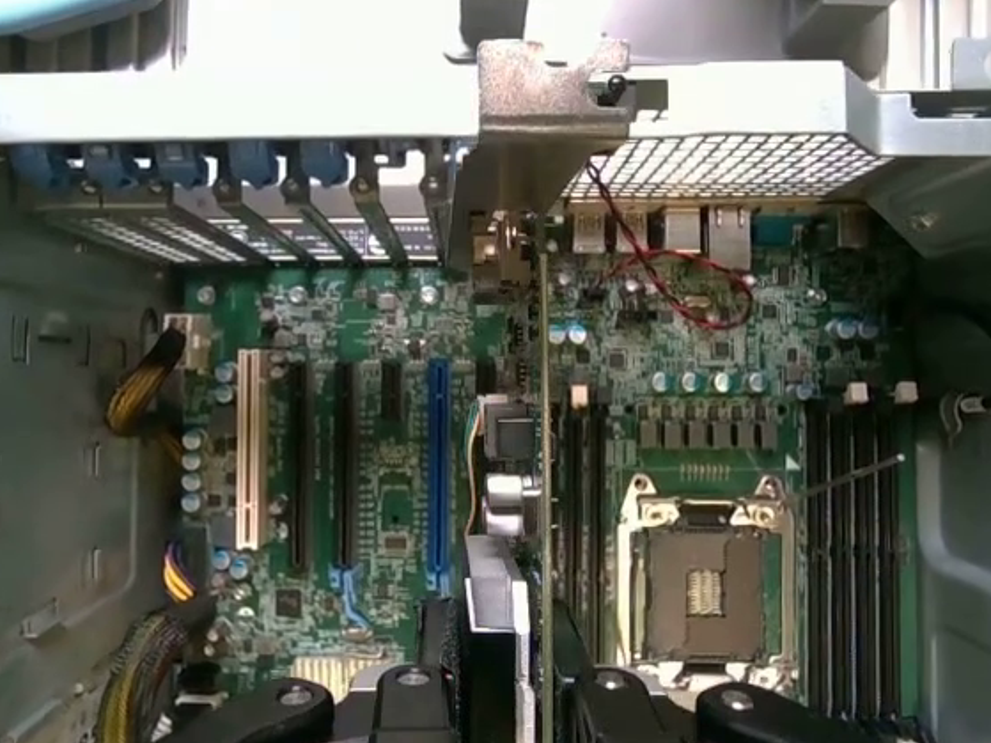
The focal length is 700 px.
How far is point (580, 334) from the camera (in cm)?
30.0
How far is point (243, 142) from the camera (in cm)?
18.7
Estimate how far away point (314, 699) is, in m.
0.090
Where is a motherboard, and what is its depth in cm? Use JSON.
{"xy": [727, 421], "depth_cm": 30.3}
